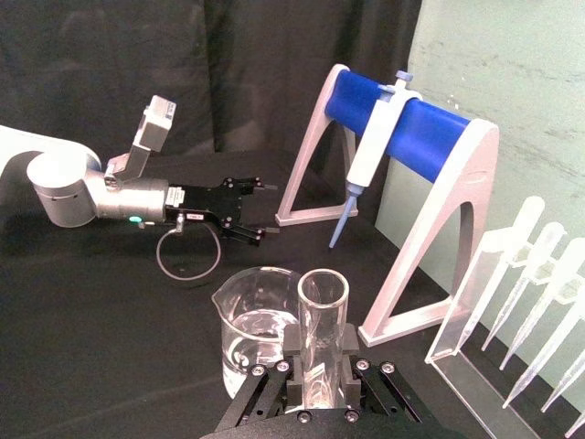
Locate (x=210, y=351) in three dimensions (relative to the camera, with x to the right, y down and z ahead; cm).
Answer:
(-9.4, 15.3, 41.6)

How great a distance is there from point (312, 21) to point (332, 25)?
0.050 m

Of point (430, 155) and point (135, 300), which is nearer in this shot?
point (430, 155)

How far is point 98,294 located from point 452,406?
450 millimetres

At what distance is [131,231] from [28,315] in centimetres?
19.1

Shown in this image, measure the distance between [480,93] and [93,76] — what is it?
0.799m

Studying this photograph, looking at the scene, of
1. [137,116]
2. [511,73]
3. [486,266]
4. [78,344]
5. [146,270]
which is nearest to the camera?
[486,266]

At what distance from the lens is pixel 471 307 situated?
381 millimetres

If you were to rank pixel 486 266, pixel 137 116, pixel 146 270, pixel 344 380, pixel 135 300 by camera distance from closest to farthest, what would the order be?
pixel 344 380, pixel 486 266, pixel 135 300, pixel 146 270, pixel 137 116

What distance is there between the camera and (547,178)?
2.165ft

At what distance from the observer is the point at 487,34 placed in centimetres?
72.4

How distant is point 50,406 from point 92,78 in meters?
0.618

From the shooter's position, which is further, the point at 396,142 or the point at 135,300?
the point at 135,300

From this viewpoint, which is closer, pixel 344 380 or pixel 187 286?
pixel 344 380

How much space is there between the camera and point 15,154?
1.383ft

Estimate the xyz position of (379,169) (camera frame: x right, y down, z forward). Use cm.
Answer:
(25.9, -14.9, 105.9)

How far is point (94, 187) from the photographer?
1.396 feet

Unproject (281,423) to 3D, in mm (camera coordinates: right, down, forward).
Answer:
(-3, 56, 98)

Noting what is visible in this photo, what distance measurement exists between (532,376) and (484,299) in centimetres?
7.8

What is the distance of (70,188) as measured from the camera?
41.1cm

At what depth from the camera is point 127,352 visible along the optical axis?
1.331 ft

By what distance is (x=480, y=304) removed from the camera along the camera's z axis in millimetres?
375

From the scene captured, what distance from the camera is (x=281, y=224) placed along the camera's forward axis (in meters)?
0.654
